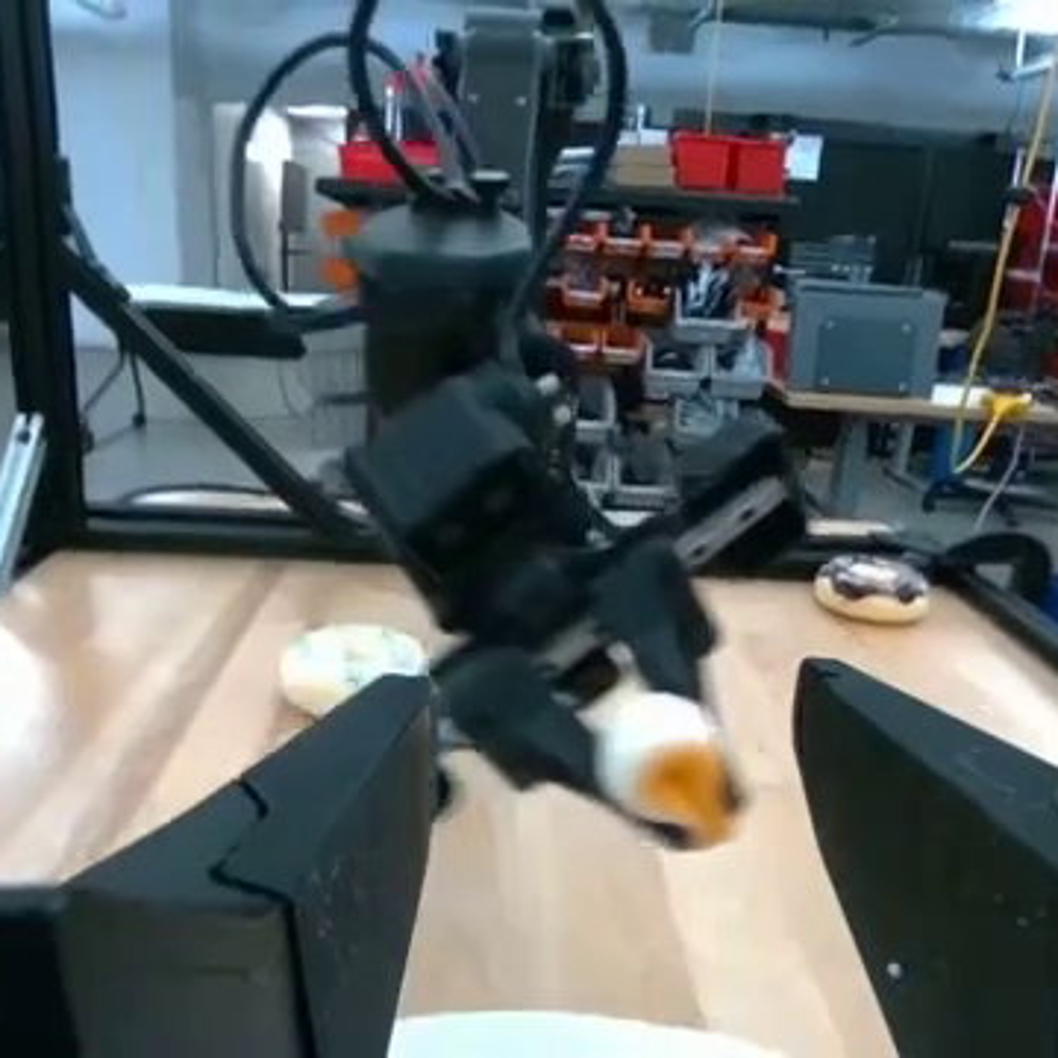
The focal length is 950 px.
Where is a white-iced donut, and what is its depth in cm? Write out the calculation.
Location: (342, 656)
Endpoints: (279, 688), (409, 634)
Apparent span = sqrt((409 - 279)^2 + (688 - 634)^2) = 141 px
Real span ≈ 7.7 cm
Depth = focal length * real span / apparent span = 950 * 7.7 / 141 = 51.9 cm
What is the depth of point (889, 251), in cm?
343.8
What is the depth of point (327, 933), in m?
0.065
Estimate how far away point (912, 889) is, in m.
0.080
